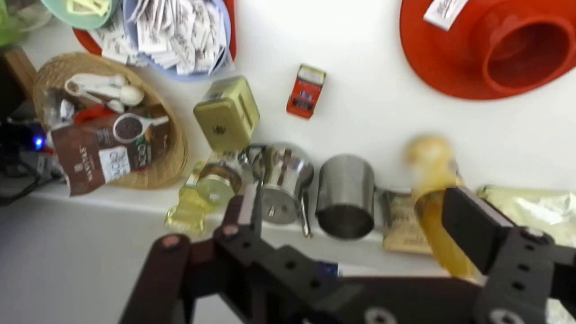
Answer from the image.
Query: I'd like the real length of the steel pitcher at (346, 193), please.
Result: approximately 0.155 metres
Query: What's the minimum gripper opening that fits around the steel pitcher at (346, 193)?
Result: approximately 0.095 metres
Query: Please tell me the depth of the steel pitcher at (346, 193) as seen from the camera.
Result: approximately 0.539 metres
Query: Work out how far the red plate at (432, 54) is from the camera's viewpoint.
Result: approximately 0.465 metres
